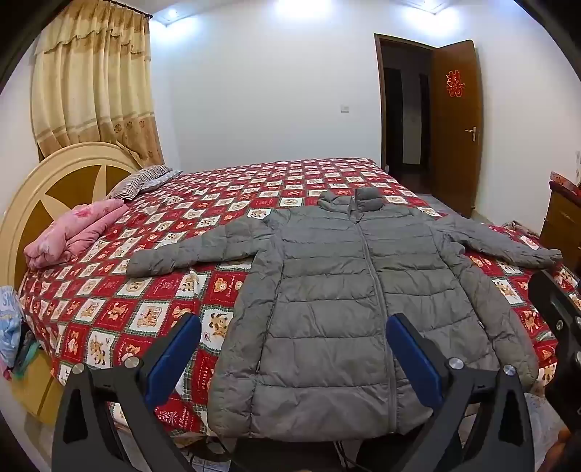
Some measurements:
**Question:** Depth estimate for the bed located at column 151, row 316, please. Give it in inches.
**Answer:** 13.2 in

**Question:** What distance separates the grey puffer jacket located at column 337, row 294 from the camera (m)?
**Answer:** 0.343 m

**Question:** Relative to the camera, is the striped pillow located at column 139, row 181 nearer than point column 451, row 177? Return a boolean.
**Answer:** true

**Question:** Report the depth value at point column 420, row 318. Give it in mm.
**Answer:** 288 mm

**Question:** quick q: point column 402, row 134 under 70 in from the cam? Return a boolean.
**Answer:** false

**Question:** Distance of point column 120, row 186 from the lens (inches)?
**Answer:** 45.6 in

